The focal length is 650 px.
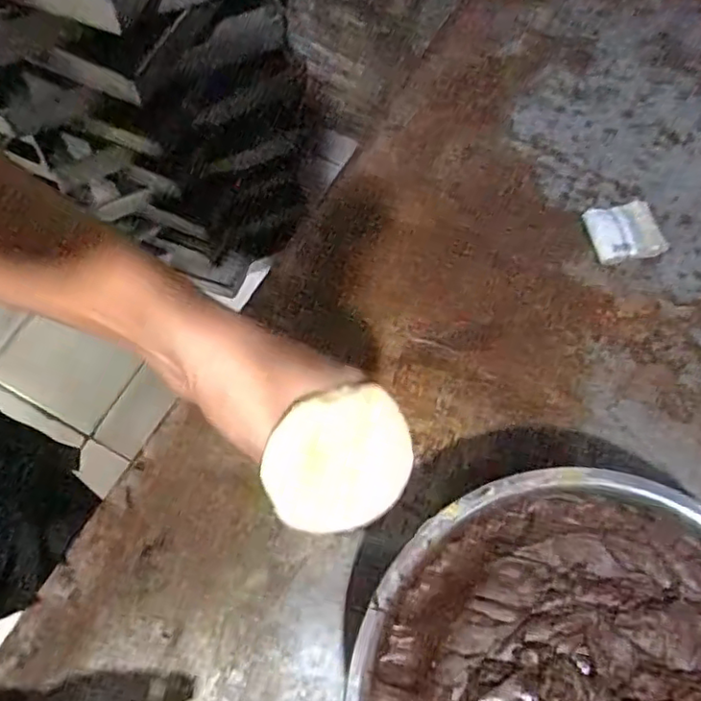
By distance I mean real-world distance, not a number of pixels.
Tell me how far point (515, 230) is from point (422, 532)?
1.364 ft

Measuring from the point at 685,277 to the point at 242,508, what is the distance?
55.5 cm

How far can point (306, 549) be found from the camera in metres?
0.605

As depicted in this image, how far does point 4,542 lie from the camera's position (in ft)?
1.956

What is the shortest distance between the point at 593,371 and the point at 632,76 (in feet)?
1.468

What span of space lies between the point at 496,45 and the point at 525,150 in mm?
190

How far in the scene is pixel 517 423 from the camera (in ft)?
2.178

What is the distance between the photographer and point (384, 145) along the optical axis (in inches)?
31.88

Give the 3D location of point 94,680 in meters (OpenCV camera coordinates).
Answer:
(-0.222, 0.286, 0.560)

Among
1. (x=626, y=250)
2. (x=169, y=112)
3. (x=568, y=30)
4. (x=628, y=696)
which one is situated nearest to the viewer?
(x=628, y=696)

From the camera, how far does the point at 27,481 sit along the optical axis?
61.1cm

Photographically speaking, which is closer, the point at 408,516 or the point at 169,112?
the point at 408,516

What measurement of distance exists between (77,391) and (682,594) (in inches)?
51.55

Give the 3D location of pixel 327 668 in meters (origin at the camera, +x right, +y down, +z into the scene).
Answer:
(-0.020, 0.280, 0.568)

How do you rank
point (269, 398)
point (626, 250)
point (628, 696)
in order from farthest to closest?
point (626, 250), point (628, 696), point (269, 398)

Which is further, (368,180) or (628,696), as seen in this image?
(368,180)

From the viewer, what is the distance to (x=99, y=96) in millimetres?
1006

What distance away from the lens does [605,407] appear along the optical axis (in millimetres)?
668

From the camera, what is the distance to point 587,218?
76.4 centimetres

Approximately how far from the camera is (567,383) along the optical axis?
68.1cm

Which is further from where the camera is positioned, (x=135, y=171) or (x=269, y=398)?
(x=135, y=171)

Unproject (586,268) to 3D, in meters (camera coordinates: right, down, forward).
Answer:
(0.271, -0.094, 0.742)

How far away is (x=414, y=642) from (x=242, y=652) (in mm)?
166
